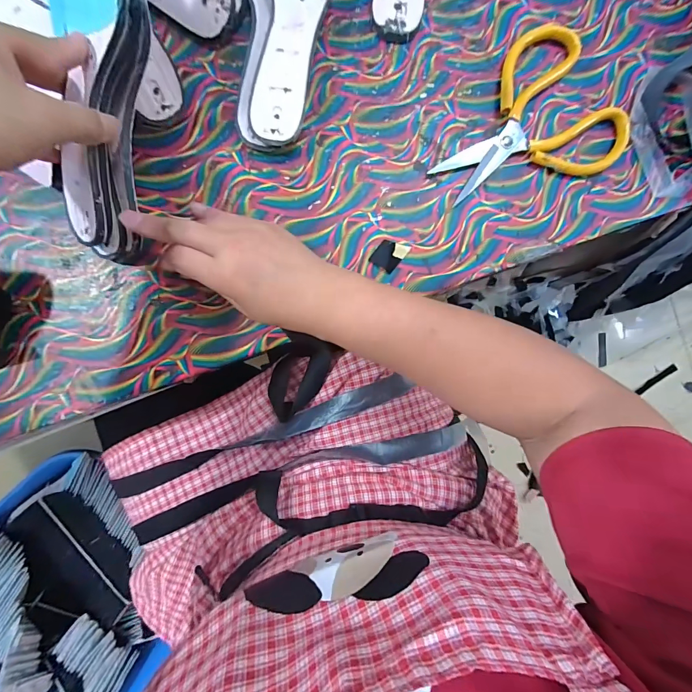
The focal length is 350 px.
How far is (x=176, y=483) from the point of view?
404mm

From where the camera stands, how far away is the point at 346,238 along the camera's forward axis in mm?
322

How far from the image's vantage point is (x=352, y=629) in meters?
0.18

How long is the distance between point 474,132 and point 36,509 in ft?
3.57

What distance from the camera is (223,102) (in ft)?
1.03

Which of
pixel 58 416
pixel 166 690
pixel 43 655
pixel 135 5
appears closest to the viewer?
pixel 166 690

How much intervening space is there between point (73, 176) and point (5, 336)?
0.485 ft

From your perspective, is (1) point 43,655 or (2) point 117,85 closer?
(2) point 117,85

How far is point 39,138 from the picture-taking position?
0.655 feet

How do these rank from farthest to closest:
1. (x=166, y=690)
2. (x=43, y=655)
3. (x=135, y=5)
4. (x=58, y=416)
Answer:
(x=43, y=655) → (x=58, y=416) → (x=135, y=5) → (x=166, y=690)

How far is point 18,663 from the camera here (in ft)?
2.42

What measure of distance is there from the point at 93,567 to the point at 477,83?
1153 mm

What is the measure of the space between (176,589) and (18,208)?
397 mm

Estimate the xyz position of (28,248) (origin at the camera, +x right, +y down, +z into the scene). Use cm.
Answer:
(-26.8, -8.2, 29.8)

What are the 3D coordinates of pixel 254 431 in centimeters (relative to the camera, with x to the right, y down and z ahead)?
(-10.5, 9.8, 40.5)

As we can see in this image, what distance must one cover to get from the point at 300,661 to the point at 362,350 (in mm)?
195

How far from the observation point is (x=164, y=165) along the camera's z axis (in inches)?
12.15

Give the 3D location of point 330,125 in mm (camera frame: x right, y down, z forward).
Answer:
(-14, -200, 321)

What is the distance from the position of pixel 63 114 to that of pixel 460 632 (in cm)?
34.7

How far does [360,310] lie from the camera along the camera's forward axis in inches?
10.85

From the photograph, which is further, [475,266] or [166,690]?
[475,266]

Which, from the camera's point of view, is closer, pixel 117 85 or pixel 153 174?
pixel 117 85

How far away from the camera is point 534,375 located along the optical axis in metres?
0.25
